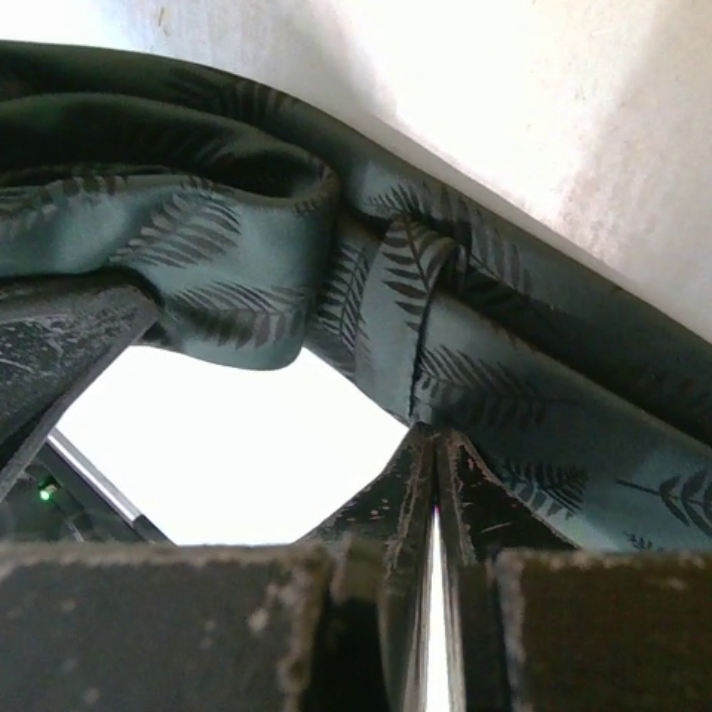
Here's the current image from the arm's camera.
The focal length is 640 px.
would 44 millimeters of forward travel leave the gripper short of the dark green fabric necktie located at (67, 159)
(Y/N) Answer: N
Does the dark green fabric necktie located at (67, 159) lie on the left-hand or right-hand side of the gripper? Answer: The dark green fabric necktie located at (67, 159)? left.
